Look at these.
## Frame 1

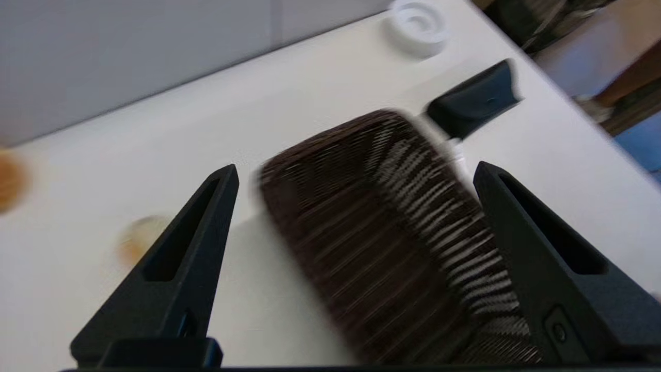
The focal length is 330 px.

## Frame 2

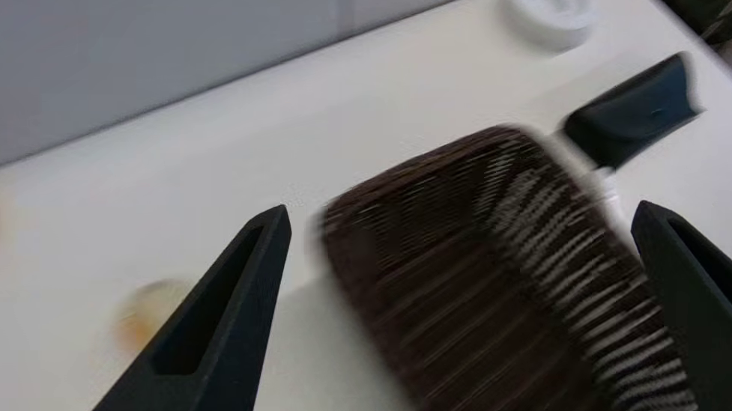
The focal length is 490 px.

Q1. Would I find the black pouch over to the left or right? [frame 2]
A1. right

